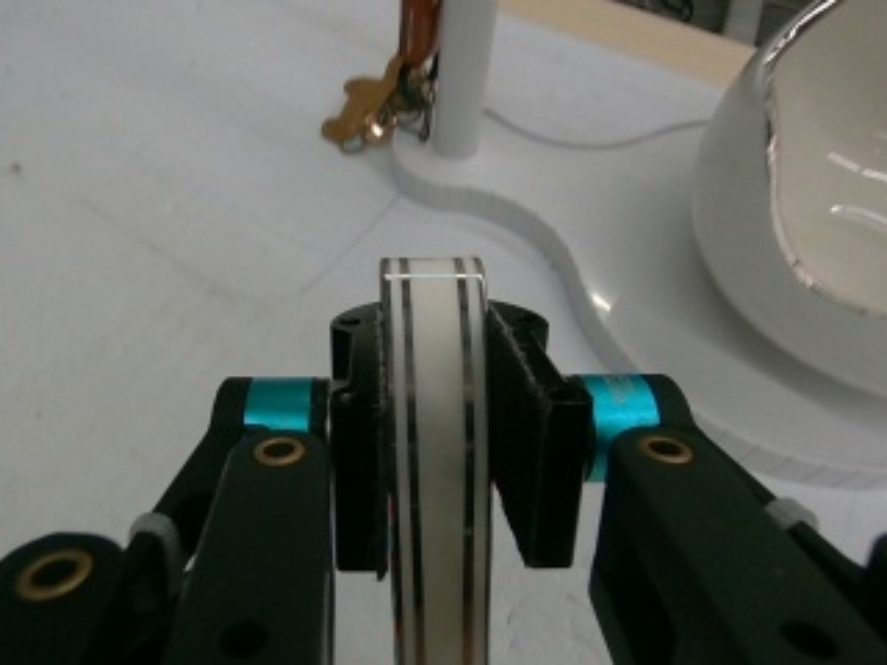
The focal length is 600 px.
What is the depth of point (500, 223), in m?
0.261
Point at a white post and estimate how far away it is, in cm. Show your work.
Pixel: (475, 34)
Opposite edges: (440, 76), (487, 80)
Size in the image = sqrt((487 - 440)**2 + (80 - 76)**2) = 47 px
True size ~ 1.9 cm
Distance = focal length * true size / size in the image = 600 * 1.9 / 47 = 24.3 cm
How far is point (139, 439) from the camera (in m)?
0.213
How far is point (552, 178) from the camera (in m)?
0.257
